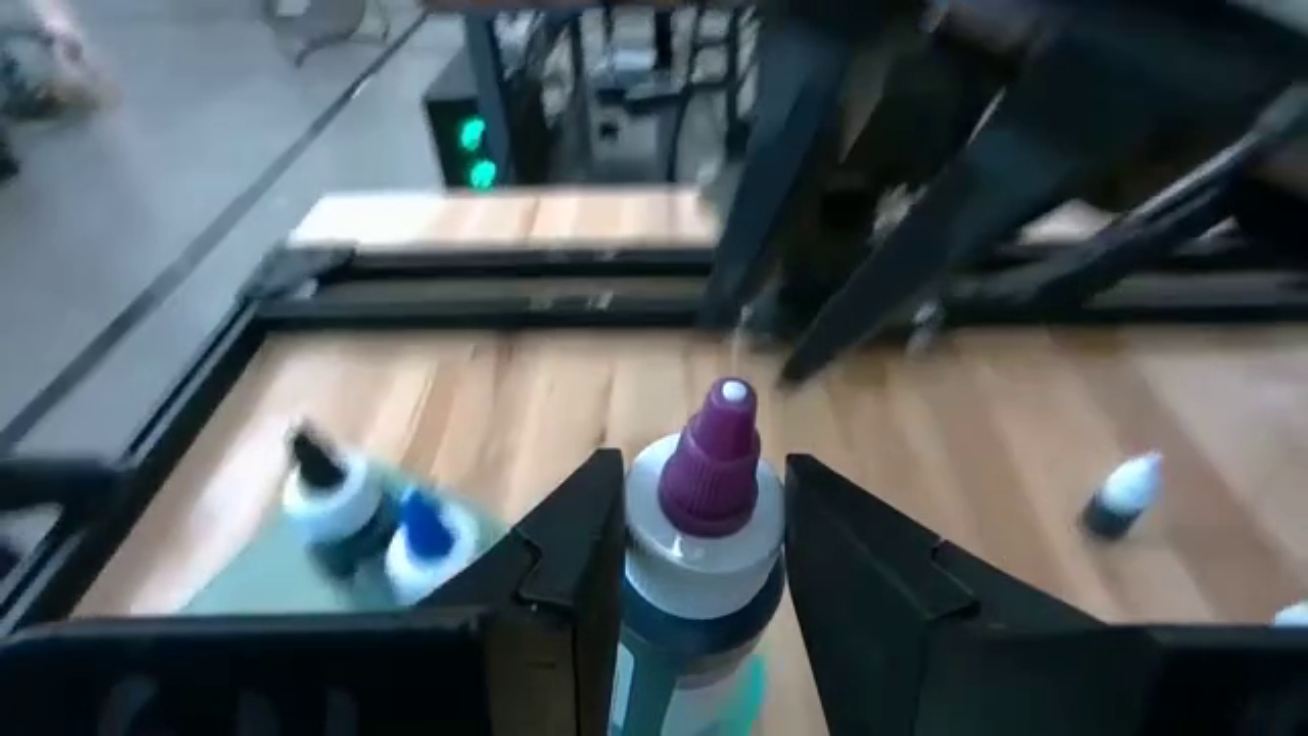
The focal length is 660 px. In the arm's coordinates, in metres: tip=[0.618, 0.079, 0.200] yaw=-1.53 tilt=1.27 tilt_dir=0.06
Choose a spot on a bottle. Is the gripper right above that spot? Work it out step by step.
Bottle: at (706, 499)
Going straight down, the gripper lands at: (719, 489)
Gap right in the picture ≈ -0.002 m
Gap up in the picture ≈ -0.012 m
Picture right, in the arm's axes = (cos(yaw), sin(yaw)) = (cos(-1.53), sin(-1.53)) = (0.041, -0.999)
Picture up, in the arm's axes = (-sin(yaw), cos(yaw)) = (0.999, 0.041)
Move = gap right × picture right + gap up × picture up = -0.002 × (0.041, -0.999) + (-0.012) × (0.999, 0.041) = (-0.012, 0.002) m
New position = tip + move = (0.618, 0.079) + (-0.012, 0.002) = (0.606, 0.081) m
Distance to move = √((-0.012)² + 0.002²) = 0.012 m
Lined up (within 0.02 m)? 0.012 < 0.02, so yes
